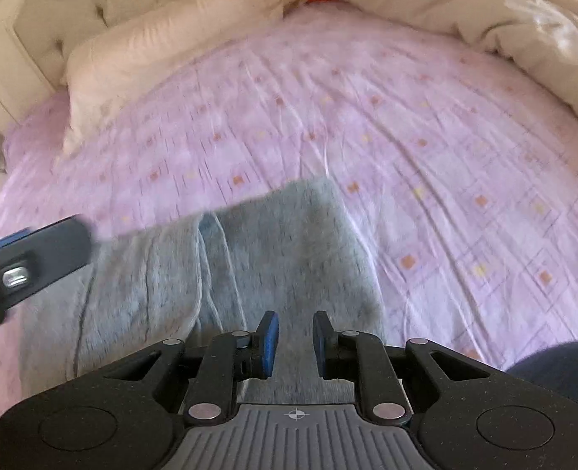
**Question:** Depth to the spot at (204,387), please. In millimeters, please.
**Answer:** 64

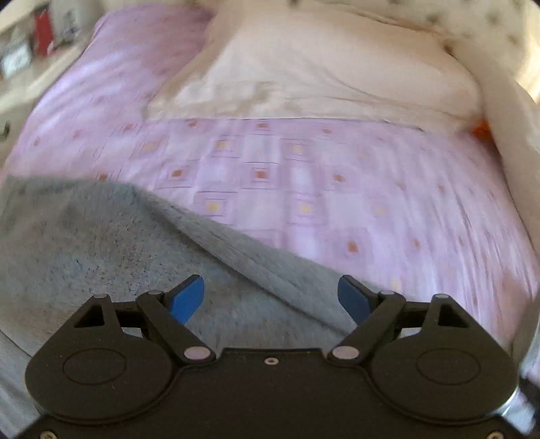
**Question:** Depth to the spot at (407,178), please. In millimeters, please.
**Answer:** 274

